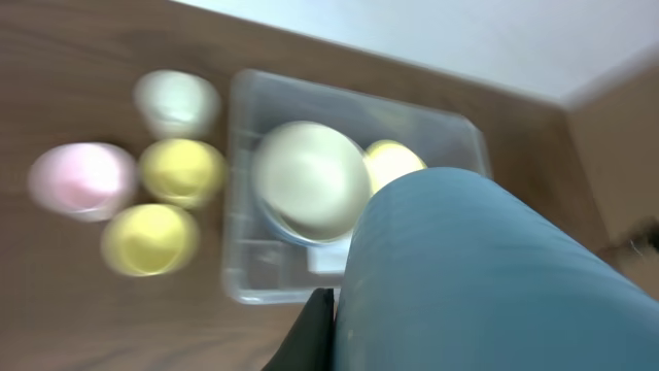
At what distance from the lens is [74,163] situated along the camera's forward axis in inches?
14.24

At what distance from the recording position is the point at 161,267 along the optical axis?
35.4 cm

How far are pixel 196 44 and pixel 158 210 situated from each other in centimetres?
31.8

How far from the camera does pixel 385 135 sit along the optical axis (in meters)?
0.577

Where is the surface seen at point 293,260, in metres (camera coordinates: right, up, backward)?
(-0.056, -0.108, -0.490)

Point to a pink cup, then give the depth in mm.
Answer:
(80, 180), 360 mm

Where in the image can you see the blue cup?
[464, 278]

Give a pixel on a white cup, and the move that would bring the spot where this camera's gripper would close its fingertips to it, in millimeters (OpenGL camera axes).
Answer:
(178, 101), offset (-202, 145, -344)

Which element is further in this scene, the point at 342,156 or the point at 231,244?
the point at 342,156

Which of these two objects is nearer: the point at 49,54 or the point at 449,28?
the point at 49,54

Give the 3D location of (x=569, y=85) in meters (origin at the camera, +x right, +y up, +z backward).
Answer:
(0.622, 0.265, -0.866)

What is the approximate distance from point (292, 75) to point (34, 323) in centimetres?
49.5

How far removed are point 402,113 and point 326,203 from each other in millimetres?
183

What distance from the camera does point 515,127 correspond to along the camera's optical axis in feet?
2.709

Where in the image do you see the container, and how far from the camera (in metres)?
[253, 278], 0.460 metres

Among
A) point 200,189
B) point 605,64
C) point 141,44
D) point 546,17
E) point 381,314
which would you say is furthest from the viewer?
point 605,64

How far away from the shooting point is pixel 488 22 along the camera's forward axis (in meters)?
0.647

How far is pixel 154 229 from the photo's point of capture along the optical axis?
381 mm

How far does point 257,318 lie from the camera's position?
446 millimetres

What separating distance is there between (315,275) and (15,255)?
0.355 m

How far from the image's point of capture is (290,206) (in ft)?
1.587
